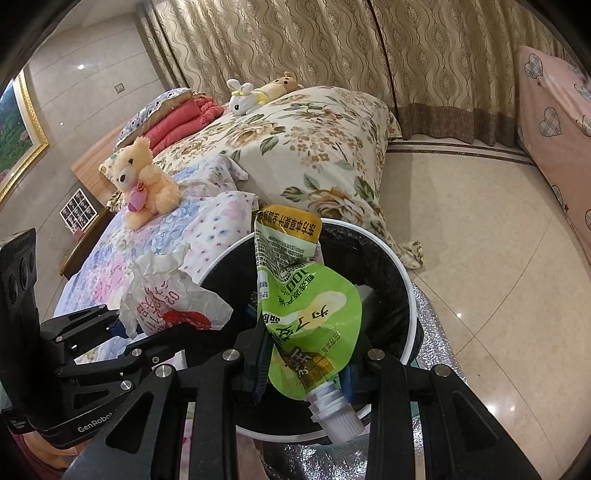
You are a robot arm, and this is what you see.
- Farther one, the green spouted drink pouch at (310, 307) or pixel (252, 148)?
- That would be pixel (252, 148).
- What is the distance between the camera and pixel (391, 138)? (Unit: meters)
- 1.193 m from the camera.
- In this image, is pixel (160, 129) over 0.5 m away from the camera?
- Yes.
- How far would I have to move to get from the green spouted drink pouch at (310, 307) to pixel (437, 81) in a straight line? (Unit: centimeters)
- Somewhere around 165.0 cm.
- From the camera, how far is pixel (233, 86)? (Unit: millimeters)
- I'd say 812 mm.
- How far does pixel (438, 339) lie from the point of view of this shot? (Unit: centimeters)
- About 37.0 cm.
